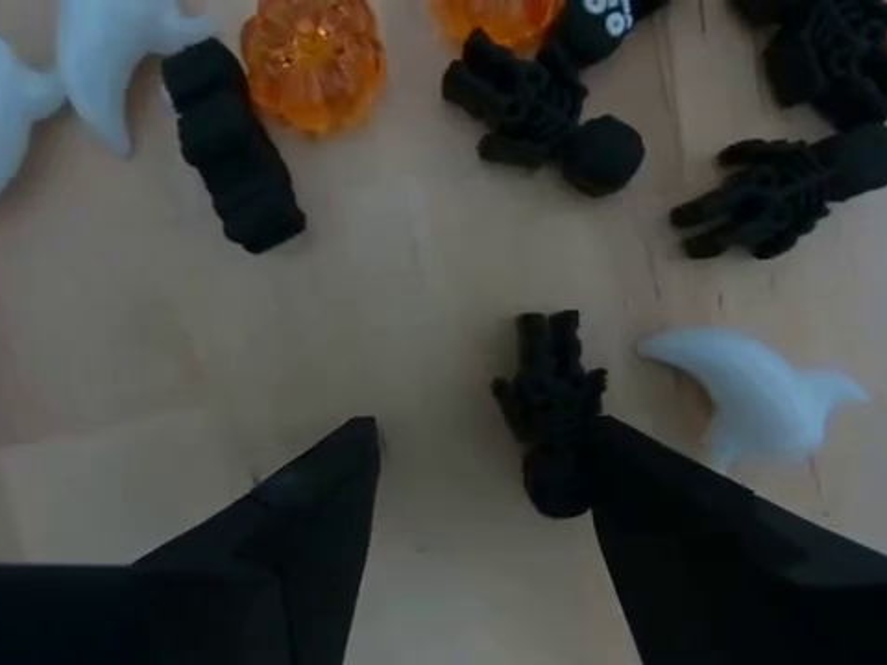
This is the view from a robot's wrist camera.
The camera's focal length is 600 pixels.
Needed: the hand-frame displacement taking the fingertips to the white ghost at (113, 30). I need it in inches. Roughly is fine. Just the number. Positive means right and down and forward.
(-2, -3, +0)

